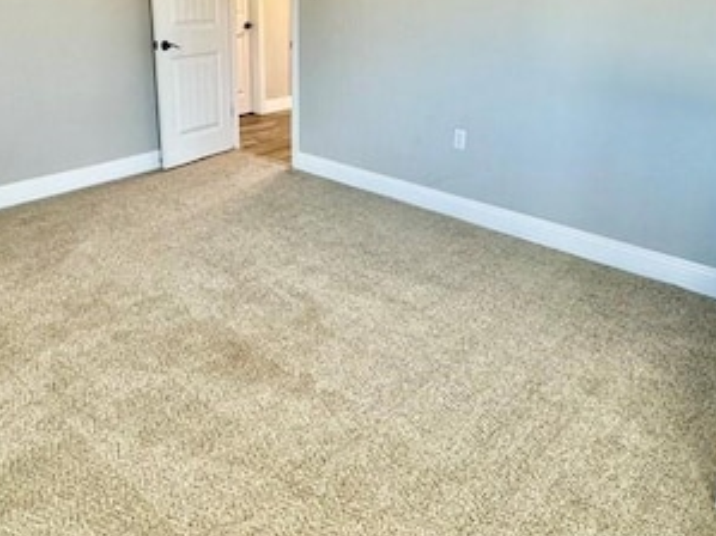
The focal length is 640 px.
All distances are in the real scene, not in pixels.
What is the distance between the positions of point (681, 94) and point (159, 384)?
251cm

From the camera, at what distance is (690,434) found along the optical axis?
221cm

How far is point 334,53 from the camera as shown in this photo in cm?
408

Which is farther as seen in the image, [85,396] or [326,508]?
[85,396]

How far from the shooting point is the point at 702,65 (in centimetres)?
279

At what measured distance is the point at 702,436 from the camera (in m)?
2.20

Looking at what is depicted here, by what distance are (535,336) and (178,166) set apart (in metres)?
2.88

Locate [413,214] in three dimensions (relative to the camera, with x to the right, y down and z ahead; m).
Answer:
(0.31, -0.36, 3.89)

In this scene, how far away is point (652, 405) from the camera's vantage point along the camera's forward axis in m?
2.33

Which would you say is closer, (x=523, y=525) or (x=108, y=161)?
(x=523, y=525)

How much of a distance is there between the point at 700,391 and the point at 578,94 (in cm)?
149

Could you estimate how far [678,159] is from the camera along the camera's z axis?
300 cm

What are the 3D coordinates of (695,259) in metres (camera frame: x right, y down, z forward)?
(1.52, -0.07, 3.10)

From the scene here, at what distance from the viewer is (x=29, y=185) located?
12.4 ft

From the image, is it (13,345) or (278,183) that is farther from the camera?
(278,183)

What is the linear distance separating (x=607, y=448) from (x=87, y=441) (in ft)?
5.21

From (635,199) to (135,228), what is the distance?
2588 mm

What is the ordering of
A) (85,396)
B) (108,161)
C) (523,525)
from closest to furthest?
1. (523,525)
2. (85,396)
3. (108,161)

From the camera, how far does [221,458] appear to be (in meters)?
1.99

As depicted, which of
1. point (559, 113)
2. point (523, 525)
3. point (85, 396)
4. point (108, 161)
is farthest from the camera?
point (108, 161)

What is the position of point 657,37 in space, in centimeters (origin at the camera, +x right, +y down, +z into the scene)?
(132, -105, 286)

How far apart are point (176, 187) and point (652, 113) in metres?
2.79

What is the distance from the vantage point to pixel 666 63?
288 cm
